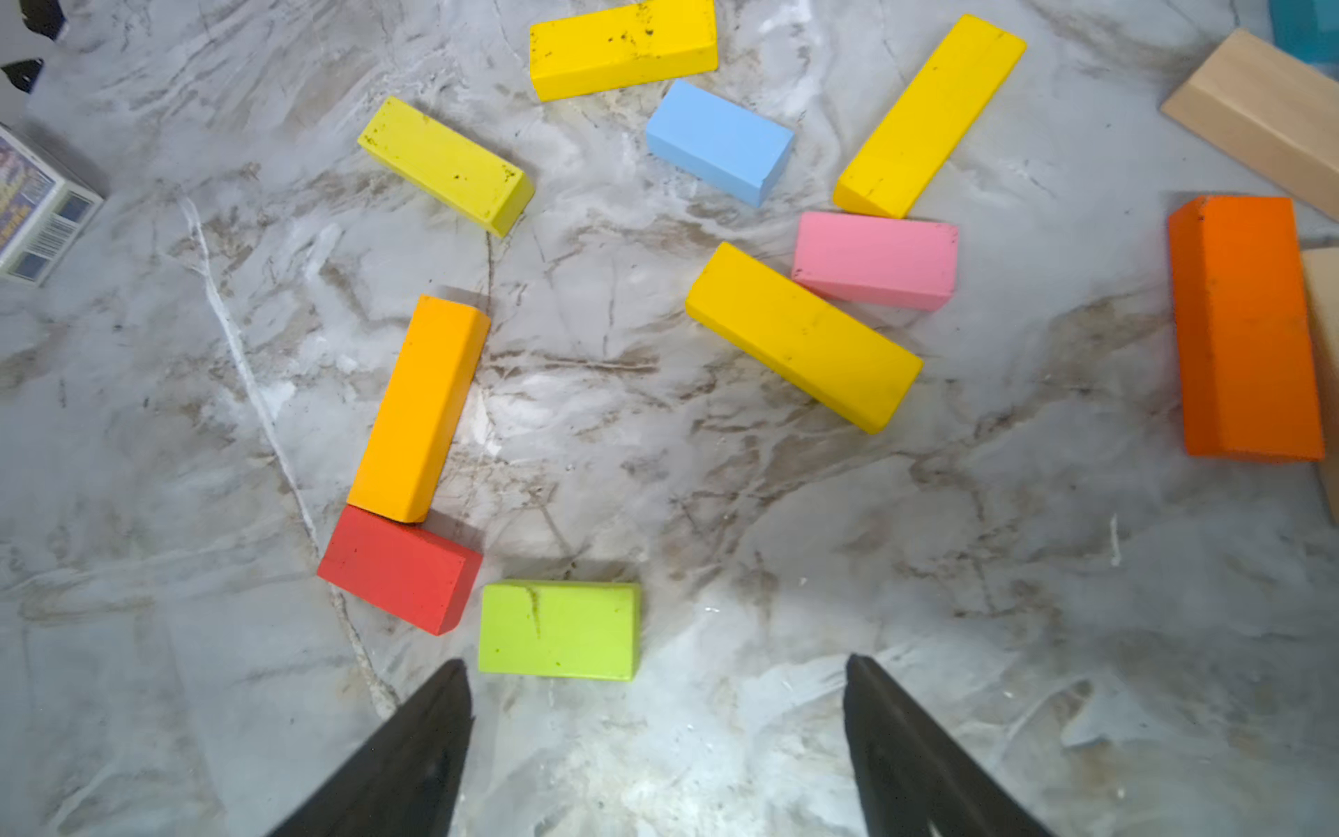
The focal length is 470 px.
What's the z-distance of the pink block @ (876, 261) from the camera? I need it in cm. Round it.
18 cm

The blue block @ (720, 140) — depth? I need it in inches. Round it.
8 in

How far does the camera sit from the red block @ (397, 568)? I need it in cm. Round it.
19 cm

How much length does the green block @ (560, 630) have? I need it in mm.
62 mm

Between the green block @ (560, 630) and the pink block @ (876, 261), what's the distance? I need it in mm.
179 mm

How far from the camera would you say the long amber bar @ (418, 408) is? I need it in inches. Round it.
8 in

